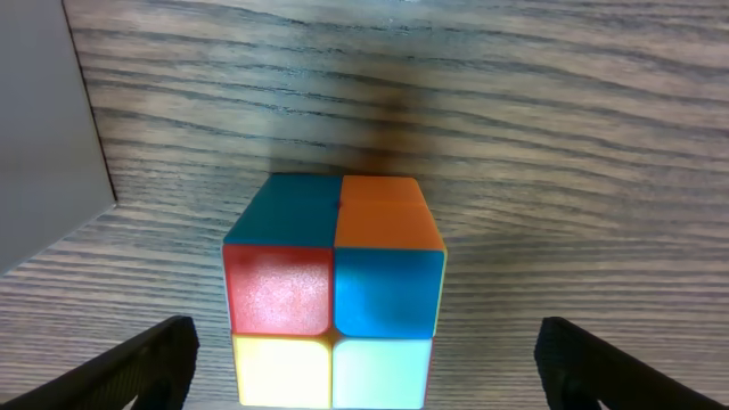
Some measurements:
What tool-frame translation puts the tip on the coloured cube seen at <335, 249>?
Left 0.5cm, then up 2.9cm, then back 0.3cm.
